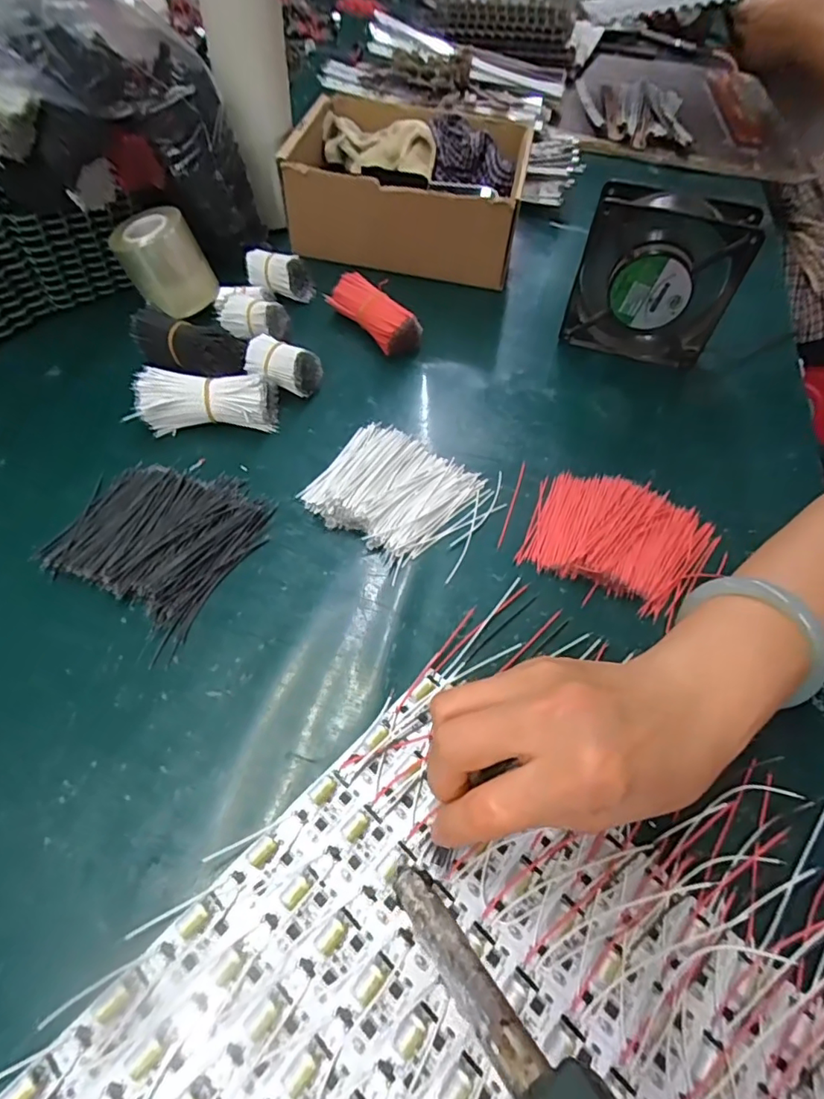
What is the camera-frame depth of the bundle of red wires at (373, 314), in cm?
47.1
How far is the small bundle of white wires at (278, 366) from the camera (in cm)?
42.0
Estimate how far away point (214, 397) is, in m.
0.38
